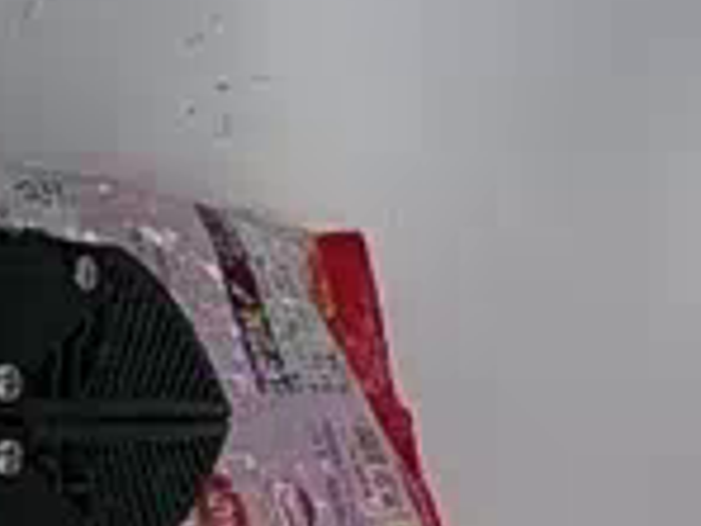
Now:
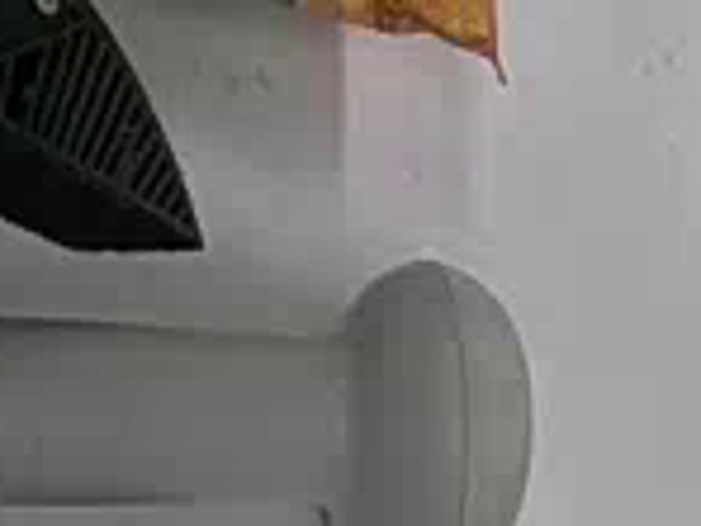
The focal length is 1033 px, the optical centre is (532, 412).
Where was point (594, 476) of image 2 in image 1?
out of view
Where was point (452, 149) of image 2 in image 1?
out of view
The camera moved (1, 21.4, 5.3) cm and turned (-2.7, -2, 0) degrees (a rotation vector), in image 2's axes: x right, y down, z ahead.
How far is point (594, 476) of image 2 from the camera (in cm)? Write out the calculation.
Match in image 1: out of view, so can't triangulate
Depth ~ 31.7 cm
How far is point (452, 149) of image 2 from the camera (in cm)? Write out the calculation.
Match in image 1: out of view, so can't triangulate
Depth ~ 29.4 cm
